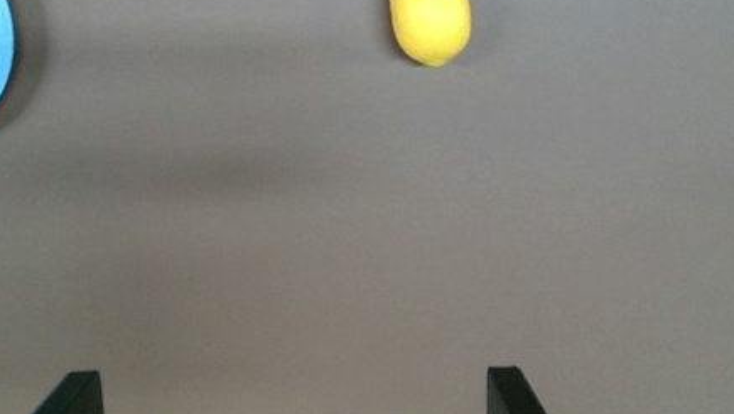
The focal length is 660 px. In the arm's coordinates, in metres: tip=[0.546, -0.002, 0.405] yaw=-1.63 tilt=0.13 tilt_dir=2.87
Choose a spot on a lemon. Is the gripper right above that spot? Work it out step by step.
Lemon: pixel (431, 10)
Going straight down, the gripper lands at: (335, 95)
Error right in the picture ≈ 0.073 m
Error up in the picture ≈ 0.073 m
Picture right, in the arm's axes = (cos(yaw), sin(yaw)) = (cos(-1.63), sin(-1.63)) = (-0.059, -0.998)
Picture up, in the arm's axes = (-sin(yaw), cos(yaw)) = (0.998, -0.059)
Move = error right * picture right + error up * picture up = 0.073 * (-0.059, -0.998) + 0.073 * (0.998, -0.059) = (0.069, -0.077) m
New position = tip + move = (0.546, -0.002) + (0.069, -0.077) = (0.615, -0.079) m
Length of the move = sqrt(0.069^2 + (-0.077)^2) = 0.103 m
Lined up (within 0.02 m)? 0.103 >= 0.02, so no
